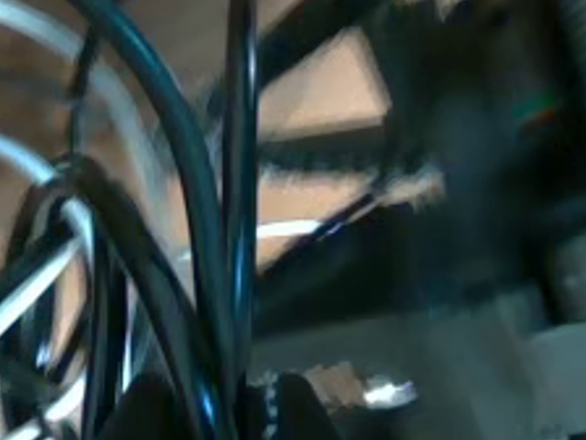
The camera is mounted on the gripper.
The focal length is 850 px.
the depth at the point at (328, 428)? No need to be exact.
Maybe 8 centimeters.
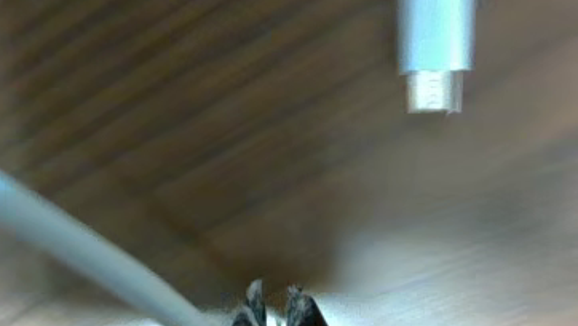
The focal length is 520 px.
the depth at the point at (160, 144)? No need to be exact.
Maybe 9 centimeters.
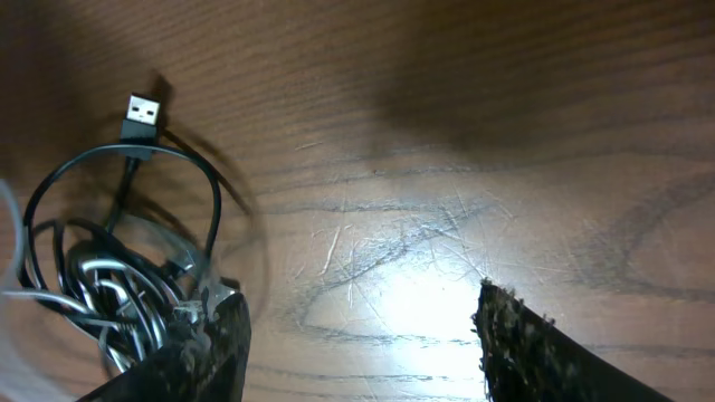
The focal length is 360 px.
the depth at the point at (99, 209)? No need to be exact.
Maybe 20 centimeters.
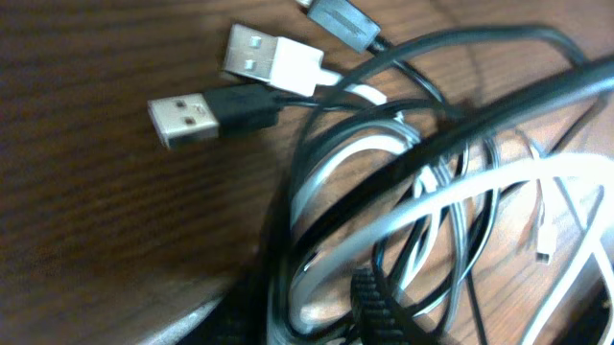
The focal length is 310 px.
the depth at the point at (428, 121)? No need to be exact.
Maybe 13 centimeters.
